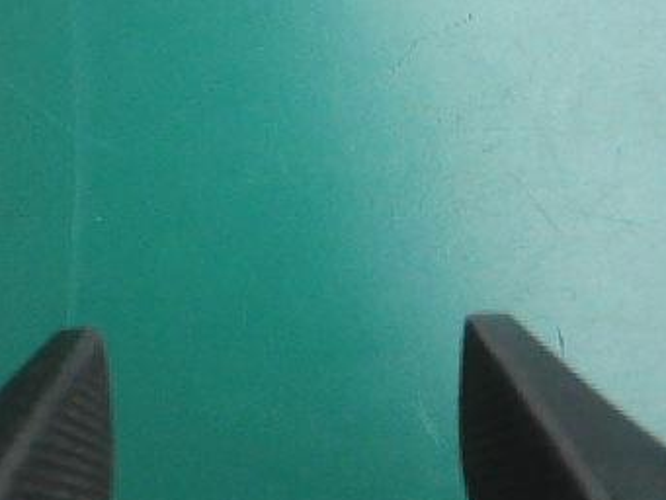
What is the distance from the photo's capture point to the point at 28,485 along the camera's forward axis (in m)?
0.089

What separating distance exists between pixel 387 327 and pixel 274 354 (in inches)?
1.70

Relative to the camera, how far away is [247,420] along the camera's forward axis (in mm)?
363

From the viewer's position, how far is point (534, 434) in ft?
0.306

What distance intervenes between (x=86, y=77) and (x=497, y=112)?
170 mm

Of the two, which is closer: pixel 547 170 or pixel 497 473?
pixel 497 473

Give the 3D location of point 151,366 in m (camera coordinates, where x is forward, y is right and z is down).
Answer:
(0.372, -0.069, 0.044)

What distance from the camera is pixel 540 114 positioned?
36.2cm

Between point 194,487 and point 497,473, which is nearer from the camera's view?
point 497,473

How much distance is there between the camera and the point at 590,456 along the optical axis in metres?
0.087

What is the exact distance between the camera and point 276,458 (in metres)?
0.359

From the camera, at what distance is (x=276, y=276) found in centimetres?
36.9

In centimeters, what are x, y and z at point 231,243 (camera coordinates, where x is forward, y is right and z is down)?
(37.4, -3.9, -0.3)

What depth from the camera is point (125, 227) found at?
38.3 centimetres

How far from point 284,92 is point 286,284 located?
76 millimetres

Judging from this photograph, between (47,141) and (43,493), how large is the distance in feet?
1.057

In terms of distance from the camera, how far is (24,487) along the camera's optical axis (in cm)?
8.8

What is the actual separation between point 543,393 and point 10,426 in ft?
0.168

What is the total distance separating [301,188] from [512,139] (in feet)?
0.267

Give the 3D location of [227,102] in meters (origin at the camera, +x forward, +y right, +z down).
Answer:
(0.384, -0.042, -0.059)

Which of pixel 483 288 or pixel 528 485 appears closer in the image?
pixel 528 485
